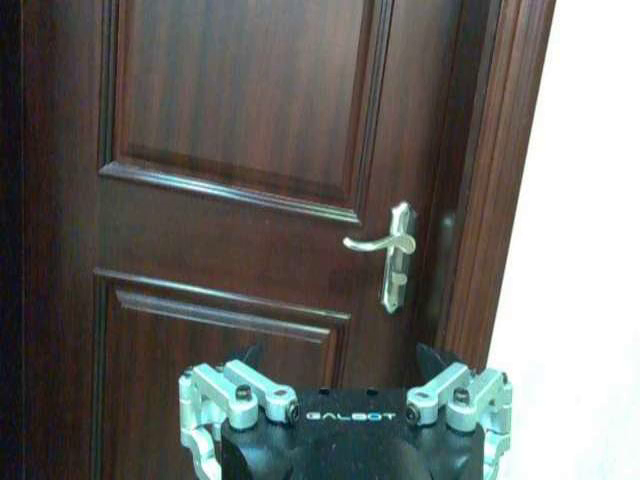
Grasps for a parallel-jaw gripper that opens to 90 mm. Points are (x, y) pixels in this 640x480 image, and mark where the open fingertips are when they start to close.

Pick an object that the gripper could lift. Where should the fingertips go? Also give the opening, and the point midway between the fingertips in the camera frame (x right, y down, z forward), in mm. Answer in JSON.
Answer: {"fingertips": [[376, 227], [376, 253]], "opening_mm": 32, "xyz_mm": [84, -4, 521]}

